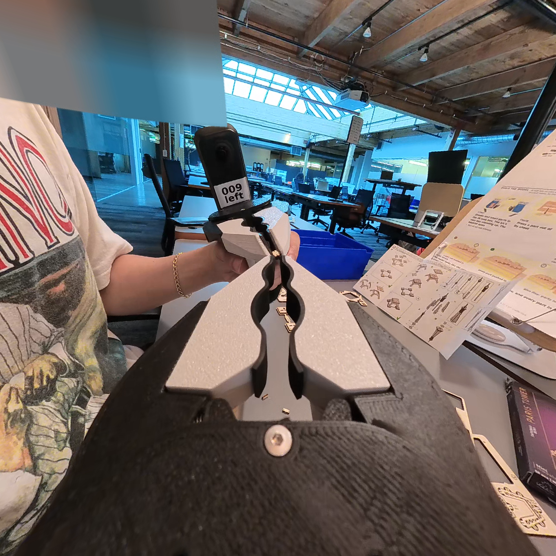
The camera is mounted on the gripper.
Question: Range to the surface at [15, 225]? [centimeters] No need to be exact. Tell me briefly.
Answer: From the viewpoint of this photo, the surface at [15, 225] is 19 cm away.

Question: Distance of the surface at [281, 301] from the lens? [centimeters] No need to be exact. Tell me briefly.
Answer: The camera is separated from the surface at [281, 301] by 53 cm.

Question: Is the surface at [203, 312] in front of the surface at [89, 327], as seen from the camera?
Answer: yep

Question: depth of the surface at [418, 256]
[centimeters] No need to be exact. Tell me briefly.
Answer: The distance from the camera to the surface at [418, 256] is 59 cm.

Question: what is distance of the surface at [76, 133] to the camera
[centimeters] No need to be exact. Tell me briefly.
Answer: In camera coordinates, the surface at [76, 133] has a depth of 403 cm.

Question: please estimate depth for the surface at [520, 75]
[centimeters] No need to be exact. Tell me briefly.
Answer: The camera is separated from the surface at [520, 75] by 428 cm.

